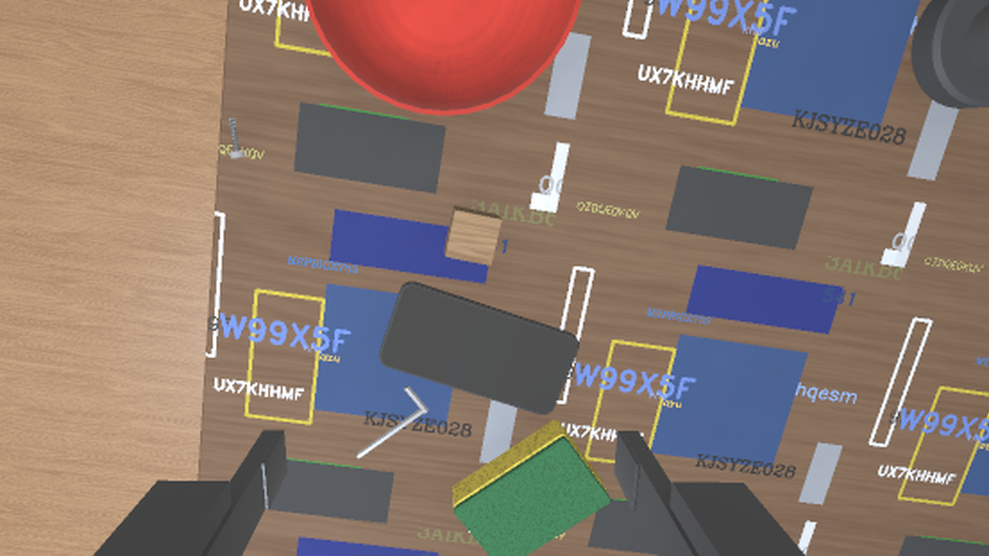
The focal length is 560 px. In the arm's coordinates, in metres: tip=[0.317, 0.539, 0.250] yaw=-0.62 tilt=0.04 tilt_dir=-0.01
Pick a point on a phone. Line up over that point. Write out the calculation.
Phone: at (478, 349)
Where the gripper would land: (438, 257)
Gap right in the image ≈ 0.029 m
Gap up in the image ≈ -0.069 m
Image right, in the arm's axes = (cos(yaw), sin(yaw)) = (cos(-0.62), sin(-0.62)) = (0.814, -0.581)
Image up, in the arm's axes = (-sin(yaw), cos(yaw)) = (0.581, 0.814)
Move = gap right × image right + gap up × image up = 0.029 × (0.814, -0.581) + (-0.069) × (0.581, 0.814) = (-0.016, -0.073) m
Target = tip + move = (0.317, 0.539) + (-0.016, -0.073) = (0.301, 0.466) m
Distance to move = √((-0.016)² + (-0.073)²) = 0.075 m
Already lined up (within 0.02 m)? 0.075 ≥ 0.02, so no
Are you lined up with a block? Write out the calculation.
Block: at (473, 235)
Where the gripper would land: (438, 257)
Gap right in the image ≈ 0.022 m
Gap up in the image ≈ 0.022 m
Image right, in the arm's axes = (cos(yaw), sin(yaw)) = (cos(-0.62), sin(-0.62)) = (0.814, -0.581)
Image up, in the arm's axes = (-sin(yaw), cos(yaw)) = (0.581, 0.814)
Move = gap right × image right + gap up × image up = 0.022 × (0.814, -0.581) + 0.022 × (0.581, 0.814) = (0.031, 0.005) m
Target = tip + move = (0.317, 0.539) + (0.031, 0.005) = (0.348, 0.544) m
Distance to move = √(0.031² + 0.005²) = 0.031 m
Lined up (within 0.02 m)? 0.031 ≥ 0.02, so no
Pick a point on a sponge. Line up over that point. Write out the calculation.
Sponge: at (528, 496)
Where the gripper would land: (438, 257)
Gap right in the image ≈ 0.067 m
Gap up in the image ≈ -0.177 m
Image right, in the arm's axes = (cos(yaw), sin(yaw)) = (cos(-0.62), sin(-0.62)) = (0.814, -0.581)
Image up, in the arm's axes = (-sin(yaw), cos(yaw)) = (0.581, 0.814)
Move = gap right × image right + gap up × image up = 0.067 × (0.814, -0.581) + (-0.177) × (0.581, 0.814) = (-0.048, -0.183) m
Target = tip + move = (0.317, 0.539) + (-0.048, -0.183) = (0.269, 0.356) m
Distance to move = √((-0.048)² + (-0.183)²) = 0.189 m
Already lined up (within 0.02 m)? 0.189 ≥ 0.02, so no
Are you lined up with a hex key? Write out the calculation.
Hex key: at (399, 426)
Where the gripper would land: (438, 257)
Gap right in the image ≈ -0.031 m
Gap up in the image ≈ -0.134 m
Image right, in the arm's axes = (cos(yaw), sin(yaw)) = (cos(-0.62), sin(-0.62)) = (0.814, -0.581)
Image up, in the arm's axes = (-sin(yaw), cos(yaw)) = (0.581, 0.814)
Move = gap right × image right + gap up × image up = -0.031 × (0.814, -0.581) + (-0.134) × (0.581, 0.814) = (-0.103, -0.091) m
Target = tip + move = (0.317, 0.539) + (-0.103, -0.091) = (0.214, 0.448) m
Distance to move = √((-0.103)² + (-0.091)²) = 0.137 m
Lined up (within 0.02 m)? 0.137 ≥ 0.02, so no
